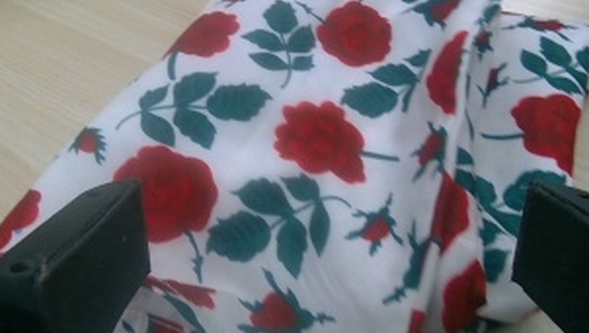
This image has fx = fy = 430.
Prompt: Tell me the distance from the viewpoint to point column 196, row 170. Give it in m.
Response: 0.139

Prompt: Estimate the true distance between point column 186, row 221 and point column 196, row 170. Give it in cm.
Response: 1.7

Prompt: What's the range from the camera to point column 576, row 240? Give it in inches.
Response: 3.0

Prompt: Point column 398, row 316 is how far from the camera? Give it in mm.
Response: 105

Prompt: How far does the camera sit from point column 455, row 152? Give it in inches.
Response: 4.7

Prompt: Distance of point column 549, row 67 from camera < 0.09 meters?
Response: Nope.

